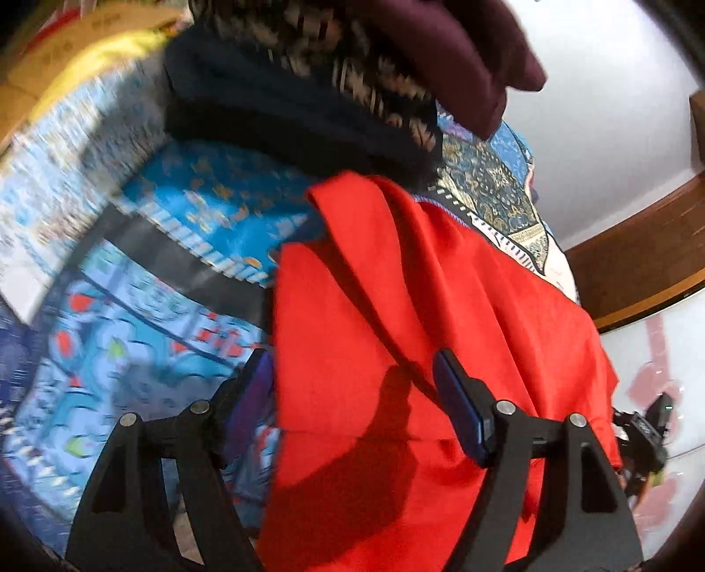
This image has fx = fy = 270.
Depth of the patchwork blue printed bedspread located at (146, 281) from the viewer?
Roughly 135 millimeters

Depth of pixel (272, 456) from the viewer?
Roughly 112 millimeters

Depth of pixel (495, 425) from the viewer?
Roughly 65 millimeters

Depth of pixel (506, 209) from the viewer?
Roughly 291 millimeters

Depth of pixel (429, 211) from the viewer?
Roughly 179 millimeters

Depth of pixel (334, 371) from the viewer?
Roughly 121 millimeters

